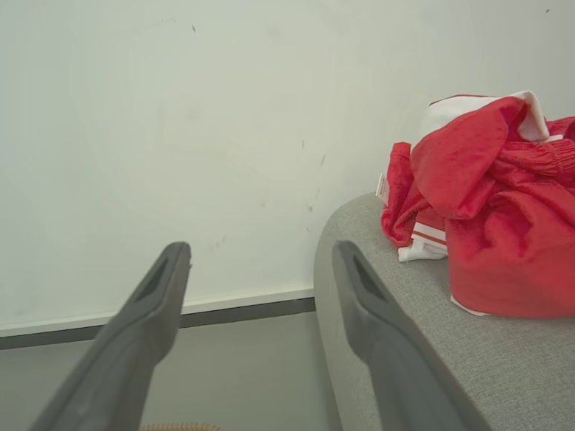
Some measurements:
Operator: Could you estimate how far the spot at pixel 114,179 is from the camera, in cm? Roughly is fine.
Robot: Estimated at 64 cm.
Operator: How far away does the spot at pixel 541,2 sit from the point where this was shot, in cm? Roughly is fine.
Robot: It's about 57 cm away.
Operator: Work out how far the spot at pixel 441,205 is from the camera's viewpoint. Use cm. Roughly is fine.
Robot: The depth is 29 cm.
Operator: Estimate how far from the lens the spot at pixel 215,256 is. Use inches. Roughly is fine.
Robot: 28 in.
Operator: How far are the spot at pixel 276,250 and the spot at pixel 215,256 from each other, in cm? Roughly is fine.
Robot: My estimate is 12 cm.
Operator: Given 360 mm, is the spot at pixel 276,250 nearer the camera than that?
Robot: no
